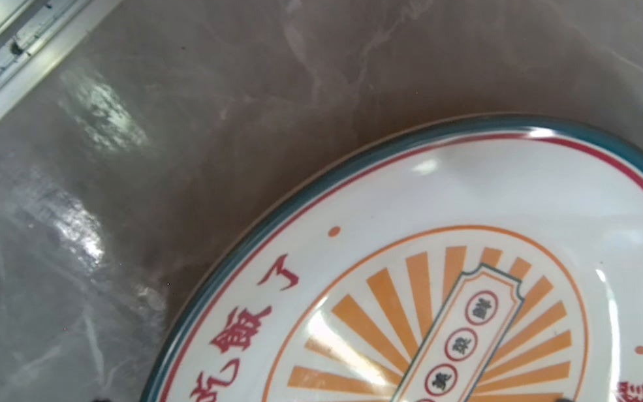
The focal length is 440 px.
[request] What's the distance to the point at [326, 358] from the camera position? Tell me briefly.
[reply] 14.0 cm.
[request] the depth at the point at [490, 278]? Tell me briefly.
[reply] 14.1 cm.
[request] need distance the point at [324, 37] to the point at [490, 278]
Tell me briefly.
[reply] About 8.8 cm, straight-line.
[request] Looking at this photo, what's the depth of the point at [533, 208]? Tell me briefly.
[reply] The depth is 13.1 cm.
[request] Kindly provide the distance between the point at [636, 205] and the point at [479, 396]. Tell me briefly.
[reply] They're about 8.0 cm apart.
